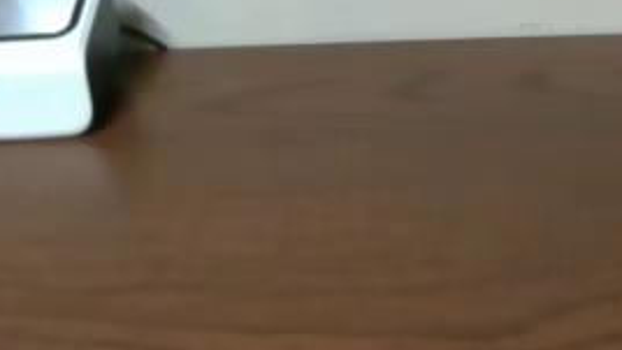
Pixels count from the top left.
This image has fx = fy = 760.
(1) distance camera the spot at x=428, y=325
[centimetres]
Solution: 33.5
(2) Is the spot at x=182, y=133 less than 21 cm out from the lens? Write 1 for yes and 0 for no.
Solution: 0
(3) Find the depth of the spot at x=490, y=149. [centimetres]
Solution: 45.3
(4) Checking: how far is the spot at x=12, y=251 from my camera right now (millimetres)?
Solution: 415
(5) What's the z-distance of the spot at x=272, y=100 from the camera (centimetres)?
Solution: 53.5
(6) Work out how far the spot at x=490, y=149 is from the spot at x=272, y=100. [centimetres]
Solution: 16.3
